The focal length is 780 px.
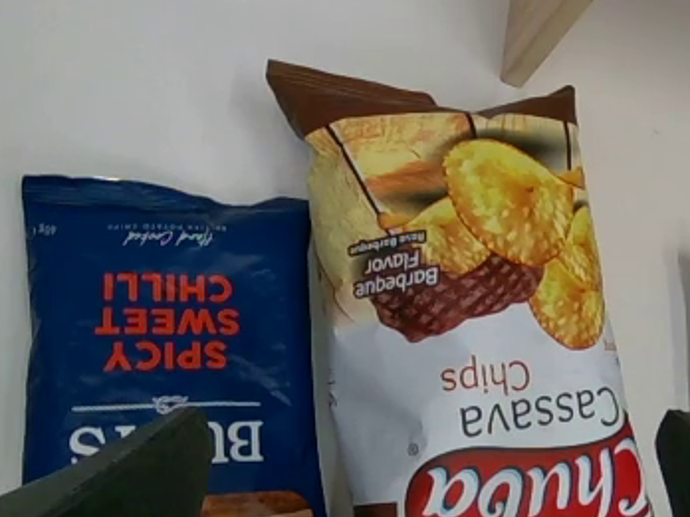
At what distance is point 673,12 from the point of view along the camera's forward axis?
54.6cm

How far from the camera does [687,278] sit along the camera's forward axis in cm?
46.9

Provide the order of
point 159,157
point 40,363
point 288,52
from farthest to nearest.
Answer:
point 288,52, point 159,157, point 40,363

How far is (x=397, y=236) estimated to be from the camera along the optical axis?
13.62 inches

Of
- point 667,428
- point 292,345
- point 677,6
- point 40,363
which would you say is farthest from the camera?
point 677,6

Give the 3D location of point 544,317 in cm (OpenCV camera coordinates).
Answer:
(9.1, 2.7, 34.5)

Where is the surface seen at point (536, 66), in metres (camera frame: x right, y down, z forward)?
(0.116, -0.116, 0.468)

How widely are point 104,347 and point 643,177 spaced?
0.341 metres

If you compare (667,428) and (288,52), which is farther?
(288,52)

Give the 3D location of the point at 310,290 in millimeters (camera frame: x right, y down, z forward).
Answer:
(-17, 17, 406)

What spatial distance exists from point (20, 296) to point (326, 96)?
0.168 meters

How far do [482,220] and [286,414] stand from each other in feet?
0.417

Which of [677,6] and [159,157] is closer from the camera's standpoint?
[159,157]

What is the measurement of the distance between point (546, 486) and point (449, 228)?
0.123m

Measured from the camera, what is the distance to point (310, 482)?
35.6 cm

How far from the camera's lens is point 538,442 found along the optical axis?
1.085 ft

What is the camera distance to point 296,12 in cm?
46.6

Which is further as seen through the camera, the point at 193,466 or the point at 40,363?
the point at 40,363

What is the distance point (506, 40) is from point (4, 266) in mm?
317

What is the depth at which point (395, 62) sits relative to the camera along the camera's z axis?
47.1 centimetres

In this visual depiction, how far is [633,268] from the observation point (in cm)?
46.2

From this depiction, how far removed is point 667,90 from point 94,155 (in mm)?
369

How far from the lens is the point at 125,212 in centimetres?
37.9
